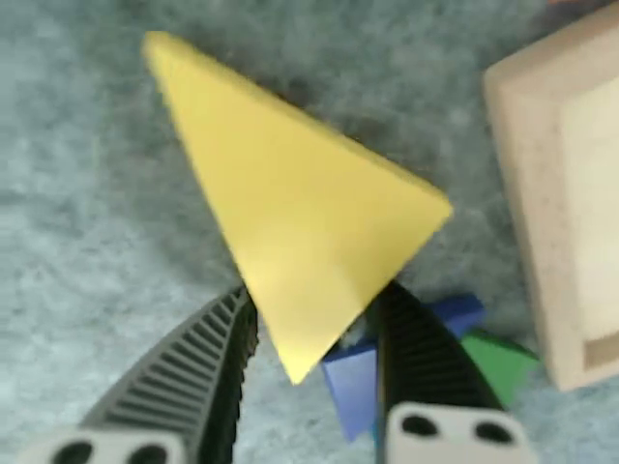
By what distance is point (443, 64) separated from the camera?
8.7cm

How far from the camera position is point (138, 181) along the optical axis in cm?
9.5

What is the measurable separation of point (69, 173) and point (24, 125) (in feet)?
0.040

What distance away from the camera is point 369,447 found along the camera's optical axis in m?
0.173

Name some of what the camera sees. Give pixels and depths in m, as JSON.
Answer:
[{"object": "yellow triangle", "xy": [301, 222], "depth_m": 0.094}]

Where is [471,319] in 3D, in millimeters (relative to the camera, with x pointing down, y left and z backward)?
(24, -46, -125)

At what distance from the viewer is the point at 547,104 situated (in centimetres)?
8.4

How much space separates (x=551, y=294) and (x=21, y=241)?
13.3 centimetres

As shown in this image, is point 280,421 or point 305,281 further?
point 280,421

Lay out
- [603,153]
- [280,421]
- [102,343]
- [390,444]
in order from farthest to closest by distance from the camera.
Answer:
[280,421], [102,343], [603,153], [390,444]

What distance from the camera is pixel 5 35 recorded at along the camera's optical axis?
0.246 feet

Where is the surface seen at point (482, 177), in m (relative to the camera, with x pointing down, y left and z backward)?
(-0.014, -0.041, -0.104)

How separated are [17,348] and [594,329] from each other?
0.170 m

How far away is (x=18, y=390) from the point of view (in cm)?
12.8

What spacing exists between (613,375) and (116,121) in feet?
0.592

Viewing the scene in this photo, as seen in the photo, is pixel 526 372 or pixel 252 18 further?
pixel 526 372

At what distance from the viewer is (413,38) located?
0.084 meters

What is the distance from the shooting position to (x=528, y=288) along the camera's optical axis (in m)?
0.126
